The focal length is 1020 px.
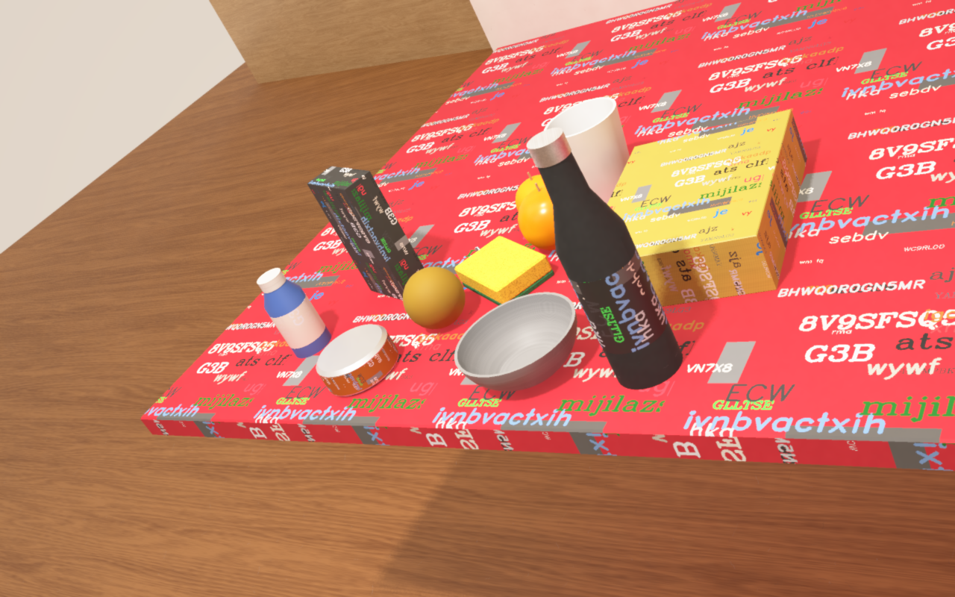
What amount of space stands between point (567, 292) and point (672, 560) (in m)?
0.73

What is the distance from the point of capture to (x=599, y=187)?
1.16m

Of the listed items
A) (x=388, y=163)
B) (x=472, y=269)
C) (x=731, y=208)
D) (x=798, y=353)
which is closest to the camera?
(x=798, y=353)

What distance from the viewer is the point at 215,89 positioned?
6.24m

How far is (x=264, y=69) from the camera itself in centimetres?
570.5

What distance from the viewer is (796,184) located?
39.45 inches

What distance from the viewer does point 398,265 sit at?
45.95 inches

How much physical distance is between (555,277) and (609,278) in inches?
10.98

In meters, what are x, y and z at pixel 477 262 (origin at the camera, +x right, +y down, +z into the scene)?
(0.000, -0.040, 1.134)

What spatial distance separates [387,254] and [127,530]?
157.7 centimetres

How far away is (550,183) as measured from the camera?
0.79 meters

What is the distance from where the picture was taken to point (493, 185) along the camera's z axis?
1.36m

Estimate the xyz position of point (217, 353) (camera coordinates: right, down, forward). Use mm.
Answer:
(-333, 70, 1310)

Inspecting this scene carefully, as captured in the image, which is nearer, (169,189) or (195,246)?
(195,246)

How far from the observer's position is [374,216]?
1139 mm

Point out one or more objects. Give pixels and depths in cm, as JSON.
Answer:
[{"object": "bowl", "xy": [518, 342], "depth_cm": 99.2}, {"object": "box", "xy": [714, 207], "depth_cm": 93.5}]

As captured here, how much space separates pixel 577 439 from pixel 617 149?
0.40 meters

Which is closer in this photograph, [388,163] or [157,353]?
[388,163]
